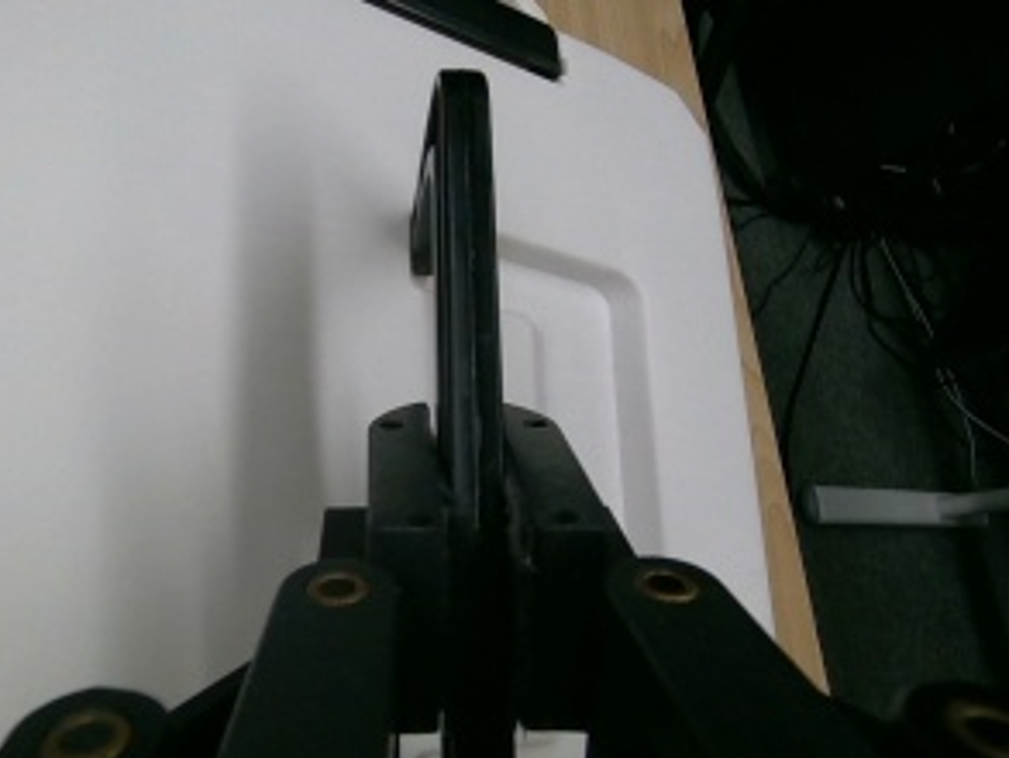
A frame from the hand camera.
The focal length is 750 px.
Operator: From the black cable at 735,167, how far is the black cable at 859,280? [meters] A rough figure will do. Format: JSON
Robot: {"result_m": 0.37}
